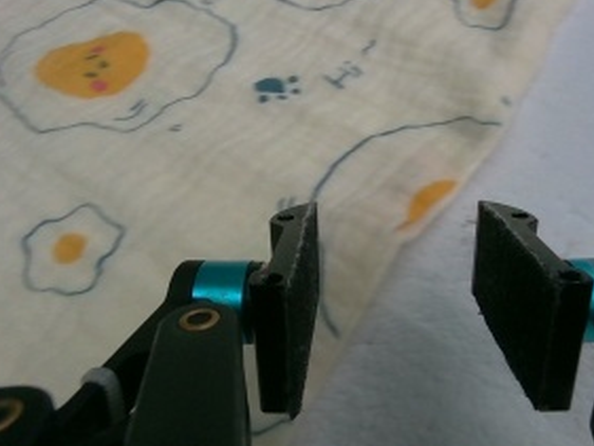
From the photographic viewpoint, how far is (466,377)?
0.353 feet

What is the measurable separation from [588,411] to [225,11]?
0.184 m

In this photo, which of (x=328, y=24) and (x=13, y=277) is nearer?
(x=13, y=277)

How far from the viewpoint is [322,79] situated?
0.537 ft

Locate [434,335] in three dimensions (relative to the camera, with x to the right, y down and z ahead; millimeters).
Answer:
(35, 29, 114)

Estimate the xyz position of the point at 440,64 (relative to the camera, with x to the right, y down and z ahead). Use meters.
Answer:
(0.052, -0.057, 0.161)

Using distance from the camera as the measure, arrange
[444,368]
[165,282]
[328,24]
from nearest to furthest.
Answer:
[444,368]
[165,282]
[328,24]

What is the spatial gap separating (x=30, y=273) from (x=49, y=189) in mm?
29

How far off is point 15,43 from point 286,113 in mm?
116

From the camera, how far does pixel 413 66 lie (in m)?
0.162

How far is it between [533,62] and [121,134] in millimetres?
146

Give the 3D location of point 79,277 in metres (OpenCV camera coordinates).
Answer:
(-0.060, 0.015, 0.135)

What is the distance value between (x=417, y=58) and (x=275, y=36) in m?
0.055

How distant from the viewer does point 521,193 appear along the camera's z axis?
13.1 centimetres

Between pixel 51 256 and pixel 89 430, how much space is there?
0.087 metres

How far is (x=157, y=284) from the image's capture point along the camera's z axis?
131 millimetres

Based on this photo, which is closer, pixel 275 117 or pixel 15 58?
pixel 275 117

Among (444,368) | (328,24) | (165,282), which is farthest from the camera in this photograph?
(328,24)

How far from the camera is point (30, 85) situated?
0.178 meters

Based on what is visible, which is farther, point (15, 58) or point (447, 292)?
point (15, 58)

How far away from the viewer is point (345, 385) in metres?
0.110

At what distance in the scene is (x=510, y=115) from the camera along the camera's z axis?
0.478 feet

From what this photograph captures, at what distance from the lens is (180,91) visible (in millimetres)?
168
